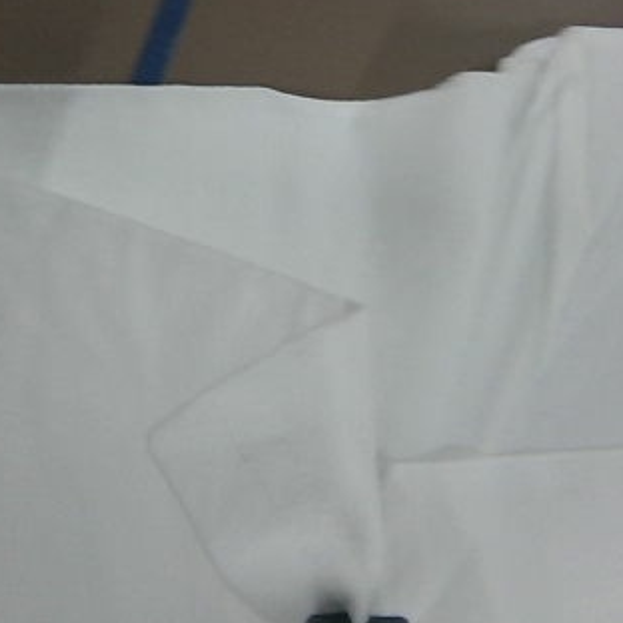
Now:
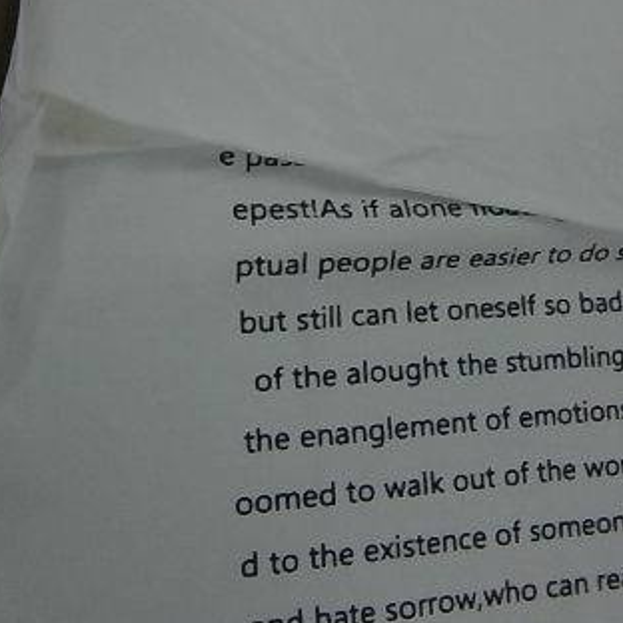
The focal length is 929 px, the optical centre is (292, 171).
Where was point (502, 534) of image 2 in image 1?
out of view
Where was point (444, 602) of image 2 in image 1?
out of view
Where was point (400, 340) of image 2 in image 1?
out of view
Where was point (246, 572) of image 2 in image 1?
out of view
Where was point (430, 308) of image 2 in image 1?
out of view
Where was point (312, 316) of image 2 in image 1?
out of view
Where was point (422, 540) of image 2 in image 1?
out of view
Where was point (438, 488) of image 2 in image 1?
out of view
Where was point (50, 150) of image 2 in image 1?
out of view
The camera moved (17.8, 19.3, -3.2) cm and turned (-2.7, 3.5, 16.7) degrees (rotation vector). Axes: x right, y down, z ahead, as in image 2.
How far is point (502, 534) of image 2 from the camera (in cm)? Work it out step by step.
Match in image 1: out of view, so can't triangulate
Depth ≈ 37.5 cm
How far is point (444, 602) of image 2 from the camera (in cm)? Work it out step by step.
Match in image 1: out of view, so can't triangulate
Depth ≈ 36.5 cm
